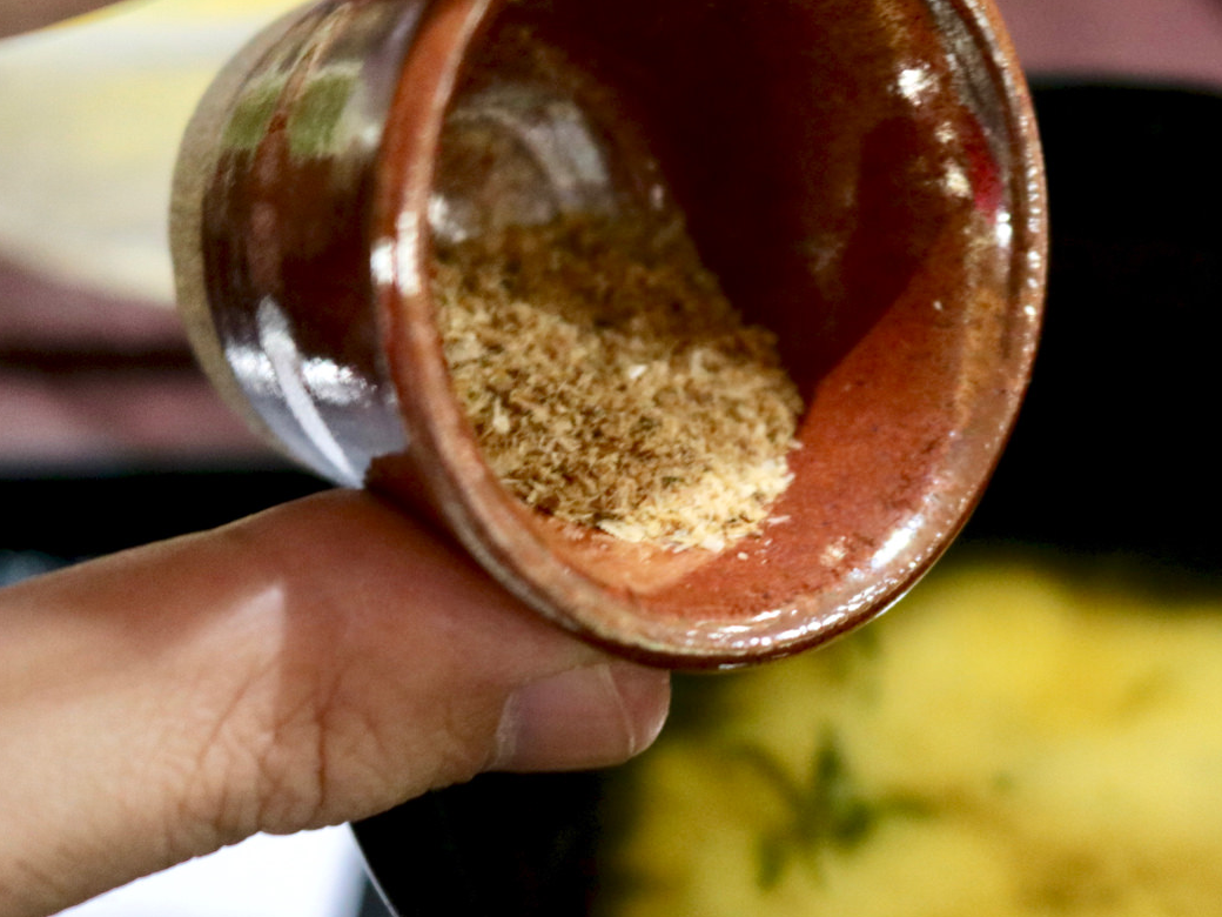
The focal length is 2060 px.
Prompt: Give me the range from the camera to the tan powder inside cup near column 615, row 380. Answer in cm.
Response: 10.7

